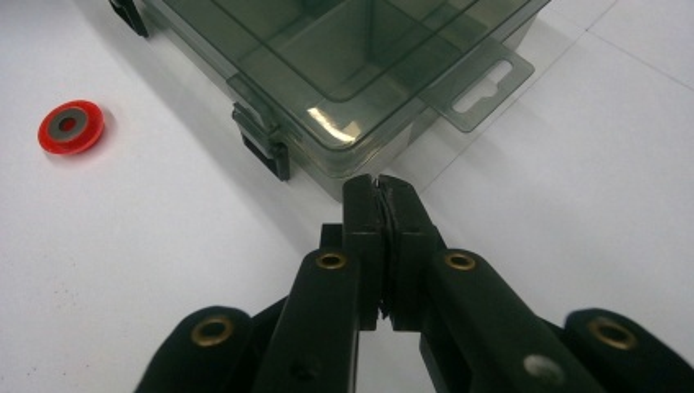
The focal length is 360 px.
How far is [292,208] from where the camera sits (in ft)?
0.492

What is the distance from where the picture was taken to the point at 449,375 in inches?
2.50

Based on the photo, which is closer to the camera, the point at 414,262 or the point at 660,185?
the point at 414,262

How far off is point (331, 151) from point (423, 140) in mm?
66

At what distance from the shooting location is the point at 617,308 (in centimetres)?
13.2

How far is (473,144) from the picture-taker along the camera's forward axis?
0.524 feet

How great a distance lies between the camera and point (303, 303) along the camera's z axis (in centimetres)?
6.0

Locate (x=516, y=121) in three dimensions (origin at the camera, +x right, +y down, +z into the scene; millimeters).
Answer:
(79, -34, 164)

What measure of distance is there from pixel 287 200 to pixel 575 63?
0.517 ft

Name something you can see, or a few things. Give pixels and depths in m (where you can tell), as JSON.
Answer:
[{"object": "disc", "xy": [71, 126], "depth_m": 0.160}, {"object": "box", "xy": [352, 74]}]

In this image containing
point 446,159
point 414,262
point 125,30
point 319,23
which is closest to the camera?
point 414,262

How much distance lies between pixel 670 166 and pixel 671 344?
0.076 m

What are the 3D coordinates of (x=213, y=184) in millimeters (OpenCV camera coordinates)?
(-58, -5, 155)

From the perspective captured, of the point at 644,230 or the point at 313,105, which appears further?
the point at 644,230

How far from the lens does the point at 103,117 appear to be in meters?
0.170

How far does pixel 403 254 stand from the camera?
0.252 ft

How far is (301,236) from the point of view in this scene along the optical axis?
0.145 metres

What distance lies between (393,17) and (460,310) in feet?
0.397
